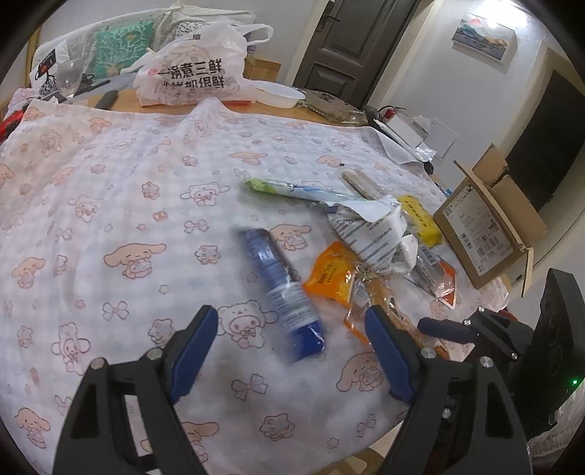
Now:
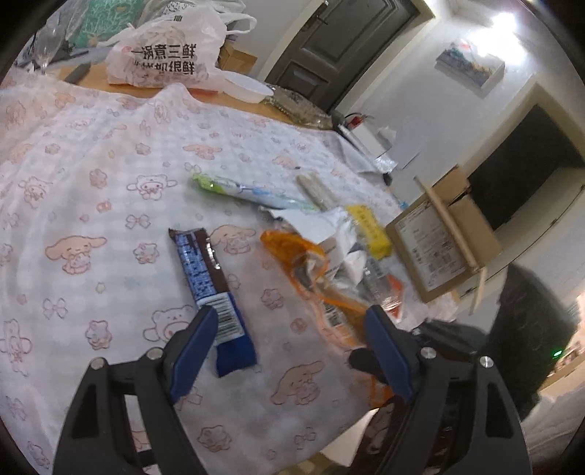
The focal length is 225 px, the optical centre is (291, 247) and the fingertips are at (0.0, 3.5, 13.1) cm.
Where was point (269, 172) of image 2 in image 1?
[315, 171]
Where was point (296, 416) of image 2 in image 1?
[360, 403]
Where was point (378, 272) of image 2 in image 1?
[431, 259]
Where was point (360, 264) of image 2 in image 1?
[414, 248]
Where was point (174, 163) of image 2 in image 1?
[223, 170]
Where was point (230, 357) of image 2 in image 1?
[298, 346]
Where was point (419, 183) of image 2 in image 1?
[460, 167]
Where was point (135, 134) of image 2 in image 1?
[180, 148]
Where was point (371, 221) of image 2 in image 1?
[419, 210]
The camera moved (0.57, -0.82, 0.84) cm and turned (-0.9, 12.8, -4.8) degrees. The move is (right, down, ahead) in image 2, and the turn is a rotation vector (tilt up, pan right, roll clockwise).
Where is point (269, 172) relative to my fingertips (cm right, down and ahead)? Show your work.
Same point in image 1: (315, 171)
Lens distortion: small
Corrected for the turn = (315, 171) rotated by (0.9, -12.8, 4.8) degrees = (271, 167)
Disparity in y = 167 - 172 = -5 px, too small to triangulate
Depth ≈ 28.9 cm
Right of the camera ≈ -3.0 cm
Down from the camera ≈ -10.2 cm
From the fingertips = (right, down, depth) - fingertips = (-3.0, -10.2, 28.9) - (0.0, 3.5, 13.1) = (-3.0, -13.7, 15.8) cm
Between the fingers? no
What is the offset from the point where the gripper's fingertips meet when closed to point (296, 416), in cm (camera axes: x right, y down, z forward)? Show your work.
Same point in image 1: (360, 403)
Lens distortion: too large to triangulate
Depth ≈ 12.6 cm
Right of the camera ≈ 0.3 cm
Down from the camera ≈ 12.0 cm
From the fingertips = (right, down, depth) - fingertips = (0.3, 12.0, 12.6) - (0.0, 3.5, 13.1) = (0.3, 8.5, -0.5) cm
Between the fingers? no
